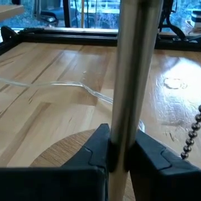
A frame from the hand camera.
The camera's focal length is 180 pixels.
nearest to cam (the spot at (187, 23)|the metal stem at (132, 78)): metal stem at (132, 78)
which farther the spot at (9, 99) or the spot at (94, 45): spot at (94, 45)
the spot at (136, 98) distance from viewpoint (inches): 2.6
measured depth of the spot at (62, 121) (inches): 9.8
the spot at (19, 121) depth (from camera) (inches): 9.7
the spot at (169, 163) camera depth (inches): 2.4
